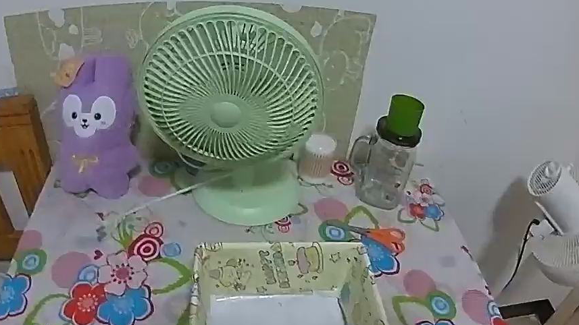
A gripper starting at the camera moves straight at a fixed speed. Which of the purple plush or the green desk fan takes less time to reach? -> the green desk fan
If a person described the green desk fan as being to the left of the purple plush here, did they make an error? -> yes
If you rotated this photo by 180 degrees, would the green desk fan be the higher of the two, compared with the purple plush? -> no
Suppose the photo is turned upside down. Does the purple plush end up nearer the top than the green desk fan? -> yes
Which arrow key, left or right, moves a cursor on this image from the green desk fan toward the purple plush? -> left
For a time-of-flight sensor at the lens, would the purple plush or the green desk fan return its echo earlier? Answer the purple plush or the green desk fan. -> the green desk fan
